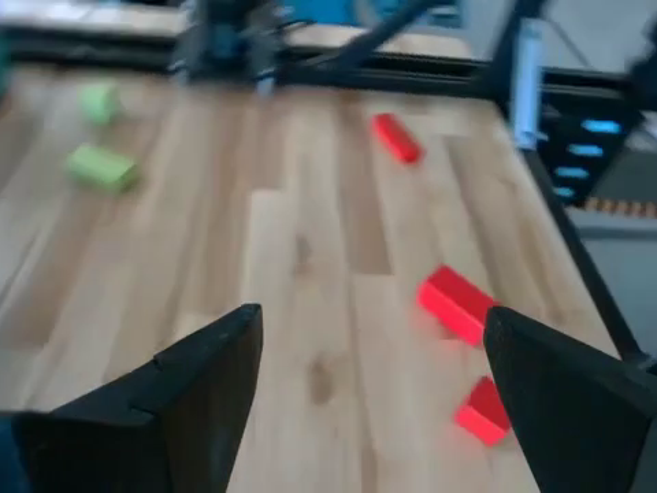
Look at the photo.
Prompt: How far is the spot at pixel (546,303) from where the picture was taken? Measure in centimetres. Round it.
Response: 39

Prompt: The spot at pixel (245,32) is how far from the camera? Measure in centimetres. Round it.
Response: 54

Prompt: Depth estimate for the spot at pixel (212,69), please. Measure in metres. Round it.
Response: 0.55

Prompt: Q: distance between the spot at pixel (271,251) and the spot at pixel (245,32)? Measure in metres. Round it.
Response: 0.31

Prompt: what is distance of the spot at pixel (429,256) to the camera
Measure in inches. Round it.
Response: 16

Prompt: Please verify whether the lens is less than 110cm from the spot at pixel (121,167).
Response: Yes

